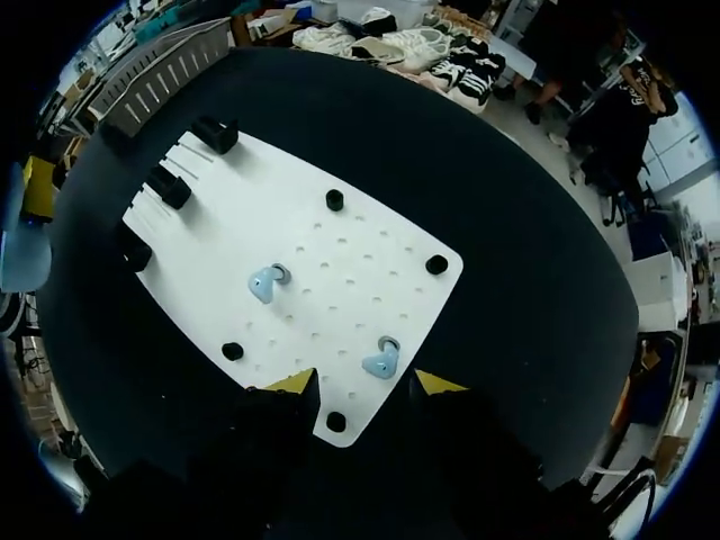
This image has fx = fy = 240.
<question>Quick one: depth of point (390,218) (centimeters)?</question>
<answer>16.0 cm</answer>
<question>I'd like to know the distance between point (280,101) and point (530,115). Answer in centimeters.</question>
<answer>216.5 cm</answer>
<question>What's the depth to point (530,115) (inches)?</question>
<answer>48.6 in</answer>
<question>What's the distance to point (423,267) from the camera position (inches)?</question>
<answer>6.2 in</answer>
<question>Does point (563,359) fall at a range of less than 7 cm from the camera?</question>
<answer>no</answer>
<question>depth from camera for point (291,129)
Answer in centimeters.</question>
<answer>17.5 cm</answer>
